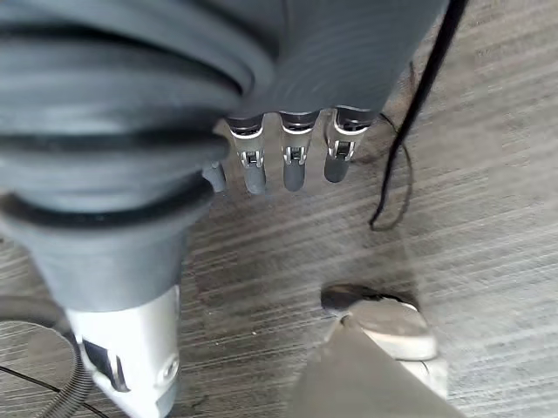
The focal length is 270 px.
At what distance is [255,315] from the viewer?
2.077ft

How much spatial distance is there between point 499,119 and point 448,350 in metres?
0.470

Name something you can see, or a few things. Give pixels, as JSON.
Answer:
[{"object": "shoe", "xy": [384, 323]}]

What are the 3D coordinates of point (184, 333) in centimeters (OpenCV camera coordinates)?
(-19.6, 26.9, 66.9)

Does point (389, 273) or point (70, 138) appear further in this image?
point (389, 273)

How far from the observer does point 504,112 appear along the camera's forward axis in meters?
0.547

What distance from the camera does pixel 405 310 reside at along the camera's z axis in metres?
0.343

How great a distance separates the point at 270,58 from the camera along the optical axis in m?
0.067

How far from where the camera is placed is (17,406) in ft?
2.551

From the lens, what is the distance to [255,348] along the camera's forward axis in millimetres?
628

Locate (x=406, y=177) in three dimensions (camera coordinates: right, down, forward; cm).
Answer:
(29.8, -9.7, 58.2)

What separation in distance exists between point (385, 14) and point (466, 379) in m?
0.684

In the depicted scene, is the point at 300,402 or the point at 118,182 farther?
the point at 300,402

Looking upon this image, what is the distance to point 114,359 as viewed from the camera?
6.7 centimetres

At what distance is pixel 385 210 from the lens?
587 millimetres

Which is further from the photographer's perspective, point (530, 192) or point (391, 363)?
point (530, 192)

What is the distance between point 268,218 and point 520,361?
0.559 m

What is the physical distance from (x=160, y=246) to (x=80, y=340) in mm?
34
